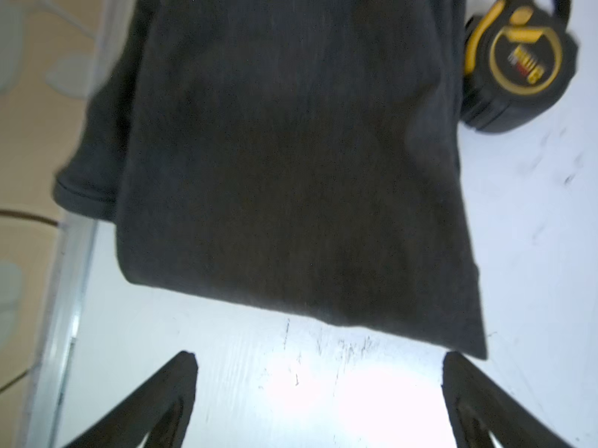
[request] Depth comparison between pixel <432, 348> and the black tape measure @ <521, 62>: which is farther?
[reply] pixel <432, 348>
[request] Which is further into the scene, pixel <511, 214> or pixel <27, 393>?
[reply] pixel <27, 393>
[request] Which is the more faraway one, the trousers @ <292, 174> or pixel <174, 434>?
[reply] the trousers @ <292, 174>
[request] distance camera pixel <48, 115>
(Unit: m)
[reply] 0.207 m
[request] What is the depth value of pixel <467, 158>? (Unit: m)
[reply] 0.161 m
